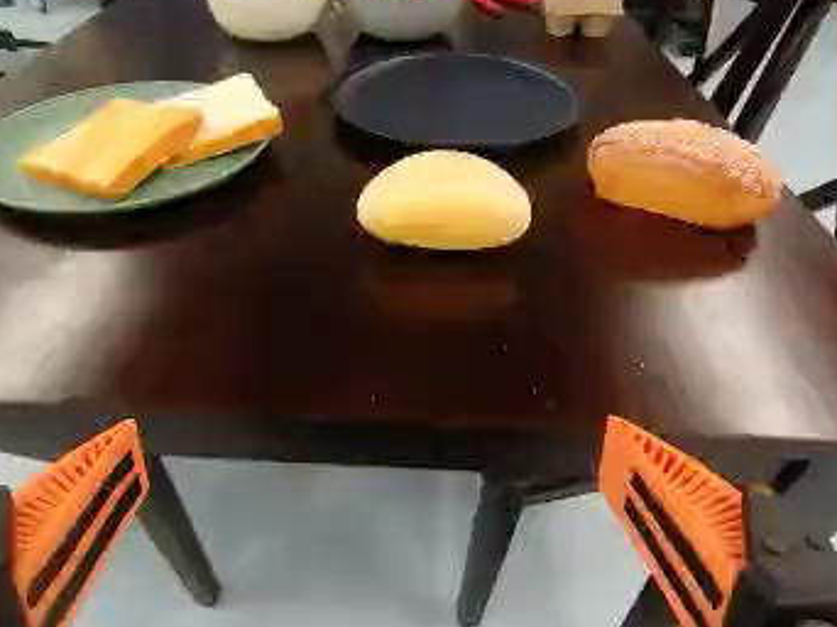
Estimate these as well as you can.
In the real world, how wide is the sprinkled loaf?
To fit around the sprinkled loaf, the fingers should spread 7.1 cm.
I'm trying to tell which is farther from the camera, the sprinkled loaf or the green plate seen at (6, 162).
Comparing the green plate seen at (6, 162) and the sprinkled loaf, the more distant object is the green plate.
The bun or the empty dark plate seen at (453, 96): which one is nearer the camera?
The nearer to the camera, of the bun and the empty dark plate seen at (453, 96), is the bun.
Looking at this photo, what's the depth of the dark table?
The depth at the dark table is 35.3 cm.
